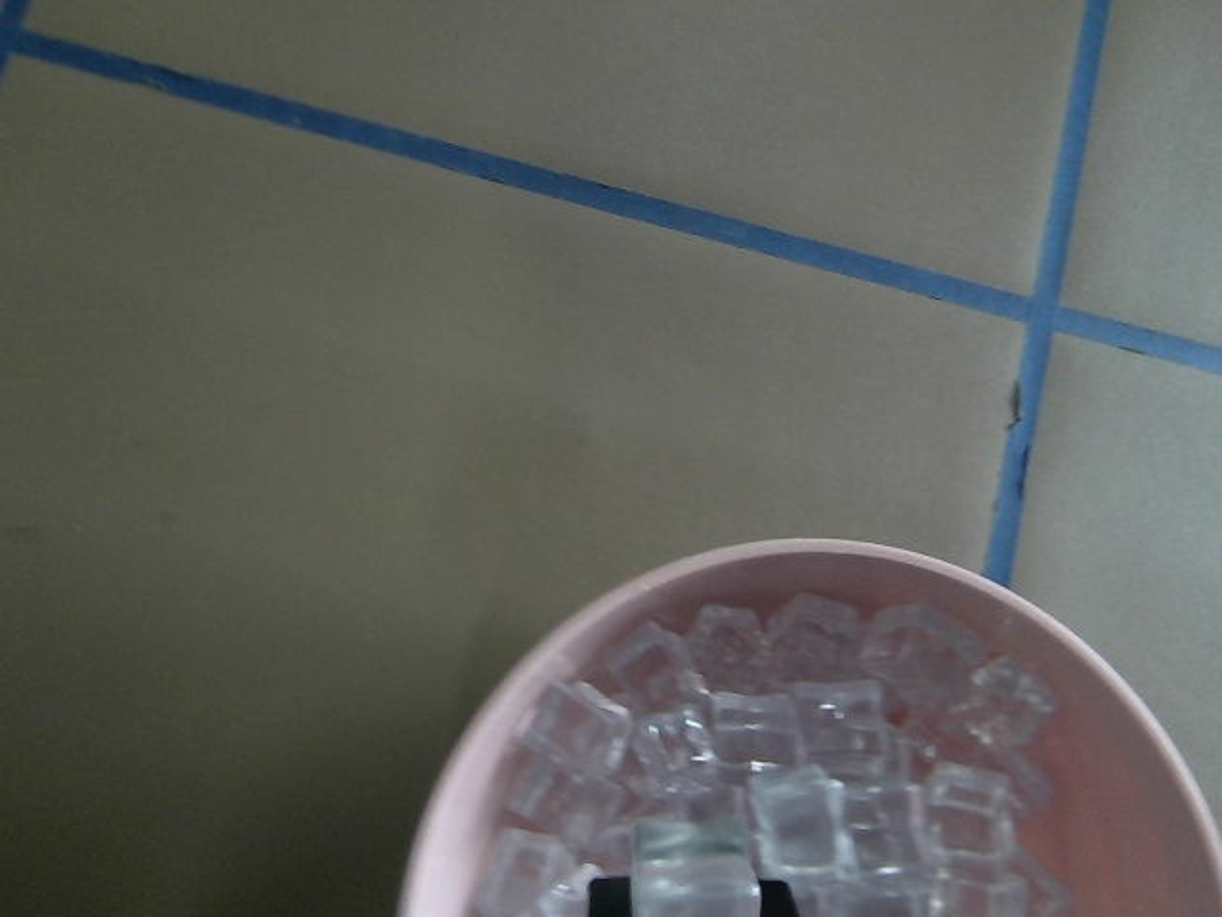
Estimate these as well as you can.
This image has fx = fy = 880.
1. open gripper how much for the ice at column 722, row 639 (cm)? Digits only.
2.3
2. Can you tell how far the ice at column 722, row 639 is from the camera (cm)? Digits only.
27.0
